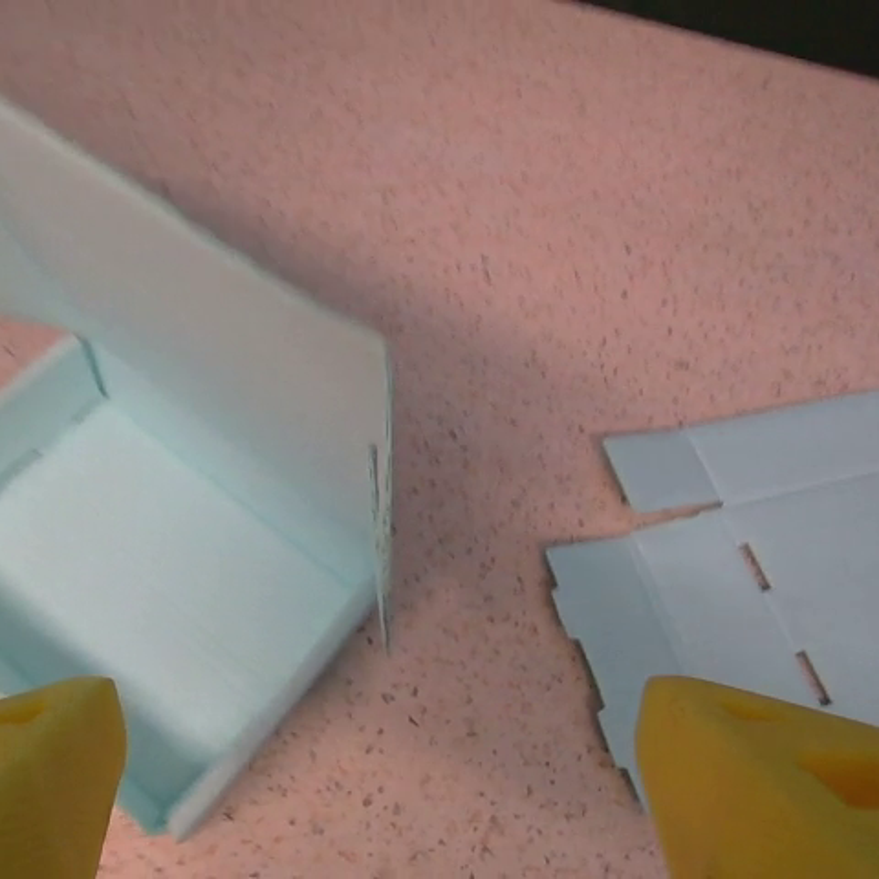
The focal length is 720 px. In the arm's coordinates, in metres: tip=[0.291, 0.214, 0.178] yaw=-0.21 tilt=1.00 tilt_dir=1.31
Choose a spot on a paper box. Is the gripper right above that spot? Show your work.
Paper box: at (160, 517)
Where the gripper would land: (337, 811)
Error right in the image ≈ -0.071 m
Error up in the image ≈ 0.103 m
Image right, in the arm's axes = (cos(yaw), sin(yaw)) = (cos(-0.21), sin(-0.21)) = (0.978, -0.208)
Image up, in the arm's axes = (-sin(yaw), cos(yaw)) = (0.208, 0.978)
Move = error right × image right + error up × image up = -0.071 × (0.978, -0.208) + 0.103 × (0.208, 0.978) = (-0.048, 0.116) m
New position = tip + move = (0.291, 0.214) + (-0.048, 0.116) = (0.243, 0.330) m
Distance to move = √((-0.048)² + 0.116²) = 0.126 m
Lined up (within 0.02 m)? 0.126 ≥ 0.02, so no
